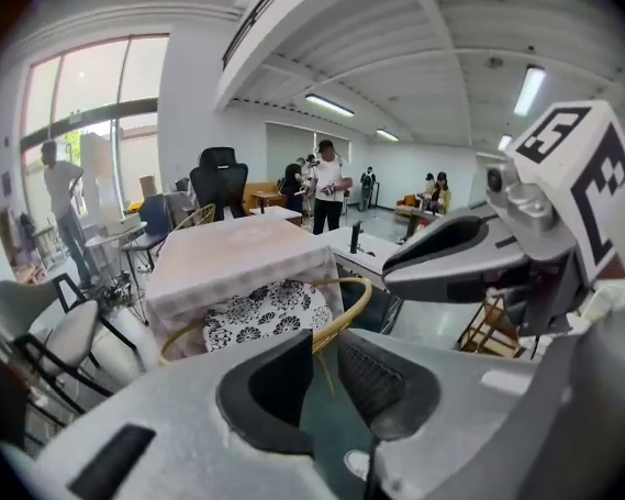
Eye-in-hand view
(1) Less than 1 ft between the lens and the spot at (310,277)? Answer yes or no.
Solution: no
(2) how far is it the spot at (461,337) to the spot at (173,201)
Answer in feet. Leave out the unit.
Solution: 13.8
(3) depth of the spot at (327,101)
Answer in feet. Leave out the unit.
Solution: 8.0
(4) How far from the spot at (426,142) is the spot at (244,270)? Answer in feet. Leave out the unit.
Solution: 20.8
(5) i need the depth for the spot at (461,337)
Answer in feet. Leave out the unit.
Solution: 3.4
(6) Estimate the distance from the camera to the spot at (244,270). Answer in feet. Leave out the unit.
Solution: 1.5
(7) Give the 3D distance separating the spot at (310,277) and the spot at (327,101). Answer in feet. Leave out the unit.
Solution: 11.1
